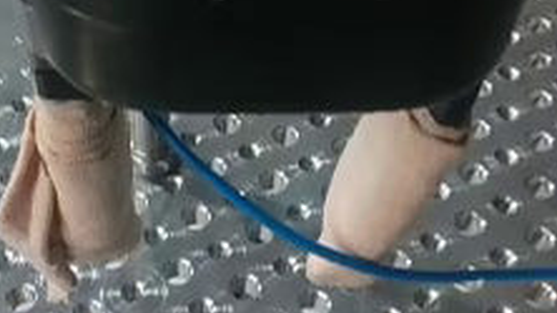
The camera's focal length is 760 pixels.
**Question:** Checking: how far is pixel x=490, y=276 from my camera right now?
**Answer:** 223 mm

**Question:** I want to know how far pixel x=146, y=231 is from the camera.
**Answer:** 226 mm

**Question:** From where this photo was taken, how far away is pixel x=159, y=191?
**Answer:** 236 mm

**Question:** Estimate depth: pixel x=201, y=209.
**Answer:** 234 mm

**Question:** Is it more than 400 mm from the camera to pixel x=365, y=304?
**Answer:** no

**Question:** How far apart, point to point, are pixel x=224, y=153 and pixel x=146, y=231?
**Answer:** 39 mm

